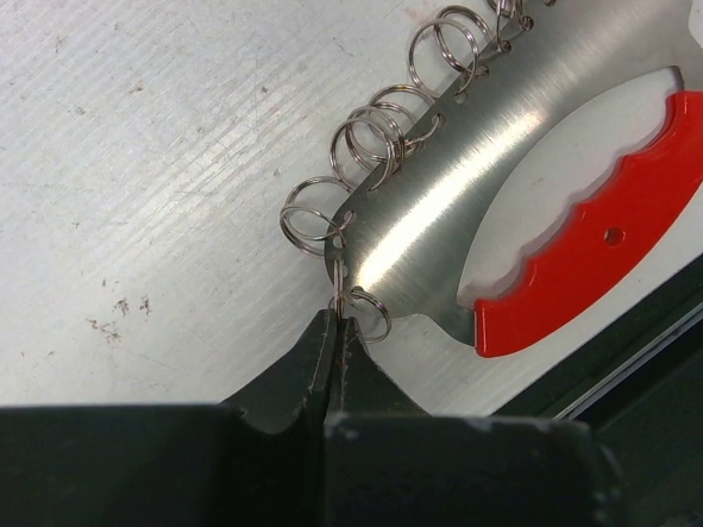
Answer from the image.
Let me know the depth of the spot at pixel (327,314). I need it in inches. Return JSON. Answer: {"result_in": 5.7}
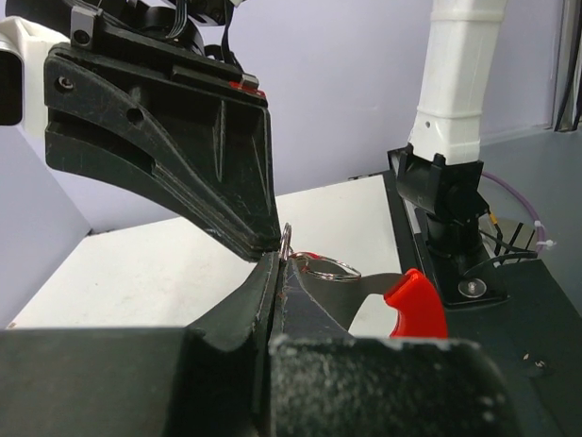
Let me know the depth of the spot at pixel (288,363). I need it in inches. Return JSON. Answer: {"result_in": 1.2}
